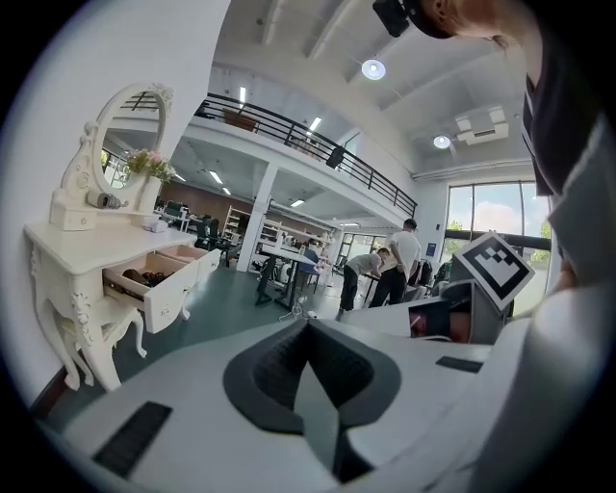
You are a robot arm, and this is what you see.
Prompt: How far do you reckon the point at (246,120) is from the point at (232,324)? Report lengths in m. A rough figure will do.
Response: 3.95m

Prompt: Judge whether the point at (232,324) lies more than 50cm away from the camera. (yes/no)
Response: yes

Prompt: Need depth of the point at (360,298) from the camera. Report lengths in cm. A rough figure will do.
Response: 328cm

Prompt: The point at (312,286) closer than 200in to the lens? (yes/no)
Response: yes

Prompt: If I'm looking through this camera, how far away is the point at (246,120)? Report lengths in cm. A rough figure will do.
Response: 263cm

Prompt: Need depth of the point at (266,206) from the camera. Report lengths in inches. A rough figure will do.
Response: 111in

